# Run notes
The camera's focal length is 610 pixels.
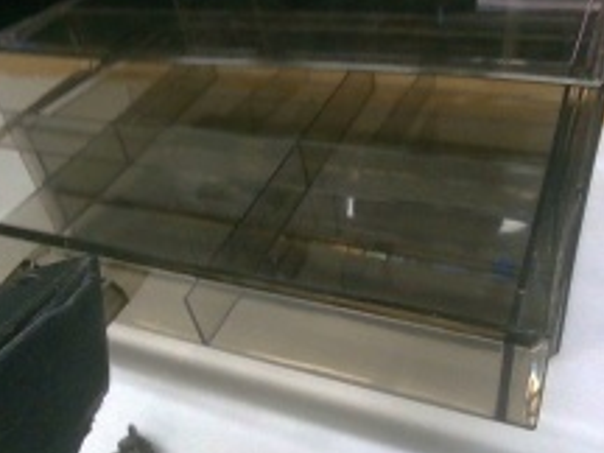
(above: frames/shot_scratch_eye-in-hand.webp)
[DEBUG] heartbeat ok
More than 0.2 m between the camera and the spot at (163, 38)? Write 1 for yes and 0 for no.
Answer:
1
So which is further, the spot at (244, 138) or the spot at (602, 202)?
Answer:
The spot at (602, 202)
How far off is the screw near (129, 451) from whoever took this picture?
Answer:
0.199 m
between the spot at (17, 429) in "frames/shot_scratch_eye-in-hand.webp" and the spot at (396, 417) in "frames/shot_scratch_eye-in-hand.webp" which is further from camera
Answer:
The spot at (396, 417) in "frames/shot_scratch_eye-in-hand.webp"
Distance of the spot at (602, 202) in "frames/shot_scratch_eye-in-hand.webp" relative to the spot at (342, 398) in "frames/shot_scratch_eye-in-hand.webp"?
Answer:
0.157 m
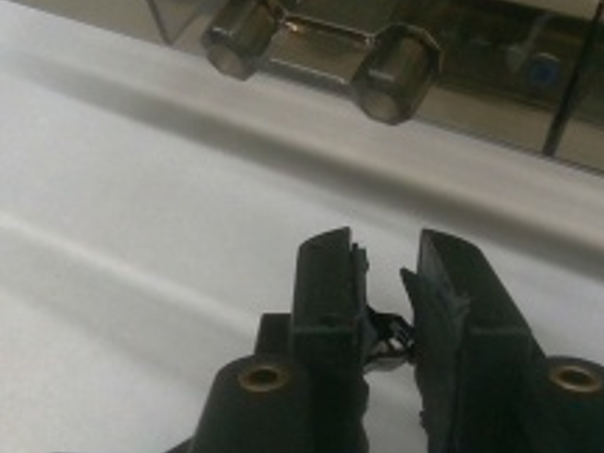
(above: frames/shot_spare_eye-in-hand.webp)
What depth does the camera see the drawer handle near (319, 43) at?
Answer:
0.090 m
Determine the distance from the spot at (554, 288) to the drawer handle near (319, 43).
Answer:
0.096 m
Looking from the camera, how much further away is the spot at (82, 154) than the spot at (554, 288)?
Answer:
0.043 m
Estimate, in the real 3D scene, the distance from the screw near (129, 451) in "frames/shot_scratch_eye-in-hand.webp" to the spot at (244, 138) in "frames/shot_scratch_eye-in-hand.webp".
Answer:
0.112 m
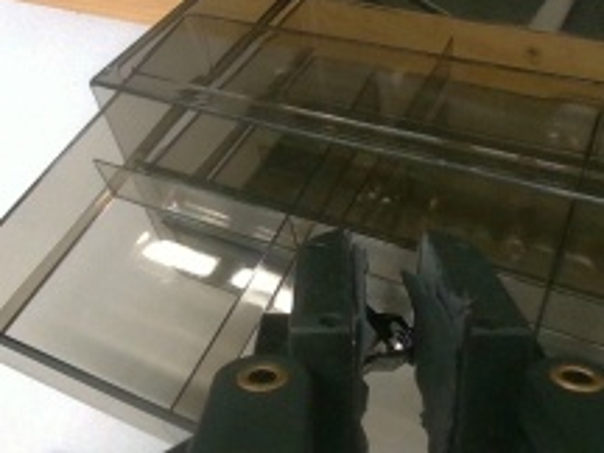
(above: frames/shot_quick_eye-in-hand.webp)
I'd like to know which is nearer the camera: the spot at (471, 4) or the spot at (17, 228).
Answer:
The spot at (17, 228)
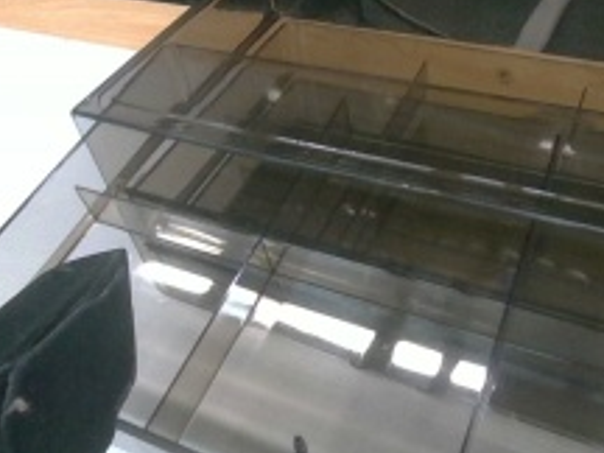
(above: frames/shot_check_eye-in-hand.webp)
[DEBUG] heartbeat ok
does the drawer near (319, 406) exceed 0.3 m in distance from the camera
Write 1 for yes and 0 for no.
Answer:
0
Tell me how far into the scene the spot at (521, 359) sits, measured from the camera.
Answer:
0.189 m
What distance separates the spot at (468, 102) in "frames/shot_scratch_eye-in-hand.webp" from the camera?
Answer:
0.170 m
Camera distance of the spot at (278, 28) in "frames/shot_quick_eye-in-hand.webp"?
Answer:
0.275 m
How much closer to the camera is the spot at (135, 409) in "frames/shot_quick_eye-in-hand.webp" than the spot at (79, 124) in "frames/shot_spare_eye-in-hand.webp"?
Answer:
0.069 m
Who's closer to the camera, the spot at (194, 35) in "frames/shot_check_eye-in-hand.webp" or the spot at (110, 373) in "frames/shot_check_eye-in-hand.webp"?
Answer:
The spot at (110, 373) in "frames/shot_check_eye-in-hand.webp"
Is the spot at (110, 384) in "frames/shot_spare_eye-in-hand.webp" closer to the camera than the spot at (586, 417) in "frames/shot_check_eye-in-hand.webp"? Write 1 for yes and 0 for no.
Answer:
1
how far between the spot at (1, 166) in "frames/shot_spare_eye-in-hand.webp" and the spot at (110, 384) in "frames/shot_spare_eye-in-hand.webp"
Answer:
0.087 m
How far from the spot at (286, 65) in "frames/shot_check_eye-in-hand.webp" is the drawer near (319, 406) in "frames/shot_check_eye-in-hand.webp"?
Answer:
0.163 m
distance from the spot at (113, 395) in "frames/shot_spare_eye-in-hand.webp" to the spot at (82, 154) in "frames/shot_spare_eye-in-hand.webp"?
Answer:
0.081 m
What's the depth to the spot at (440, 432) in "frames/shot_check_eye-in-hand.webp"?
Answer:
0.217 m
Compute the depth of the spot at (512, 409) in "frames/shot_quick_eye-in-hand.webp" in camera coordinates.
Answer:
0.075 m
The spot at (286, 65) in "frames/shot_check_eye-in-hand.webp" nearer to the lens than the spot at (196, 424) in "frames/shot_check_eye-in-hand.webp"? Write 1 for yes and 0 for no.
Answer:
0
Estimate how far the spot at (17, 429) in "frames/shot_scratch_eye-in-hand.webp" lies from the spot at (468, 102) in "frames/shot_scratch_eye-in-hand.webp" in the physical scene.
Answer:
0.142 m
